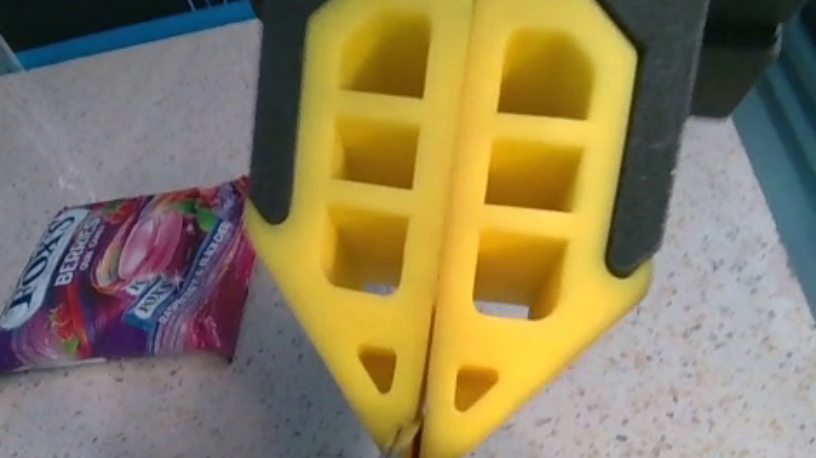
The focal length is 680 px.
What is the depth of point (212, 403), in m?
0.322
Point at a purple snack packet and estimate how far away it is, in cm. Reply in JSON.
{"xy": [132, 276], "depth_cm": 35.9}
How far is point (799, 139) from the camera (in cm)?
33.9
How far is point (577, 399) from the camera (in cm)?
27.1
